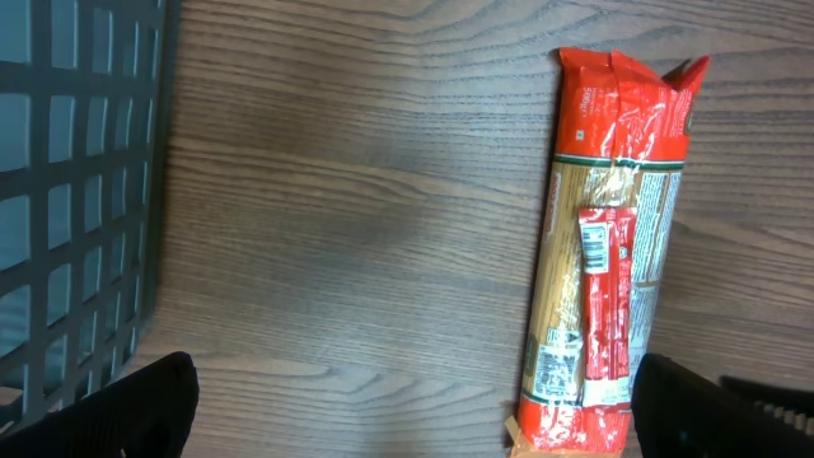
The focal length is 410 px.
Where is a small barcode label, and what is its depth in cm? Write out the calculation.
Location: (594, 229)
Endpoints: (594, 223), (597, 272)
Span in pixels = sqrt((597 - 594)^2 + (272 - 223)^2) = 49 px
True span ≈ 3.3 cm
Depth = focal length * true span / span in pixels = 410 * 3.3 / 49 = 27.6 cm
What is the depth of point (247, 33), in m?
0.263
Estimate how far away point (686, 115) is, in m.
0.260
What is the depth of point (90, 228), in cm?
19.9
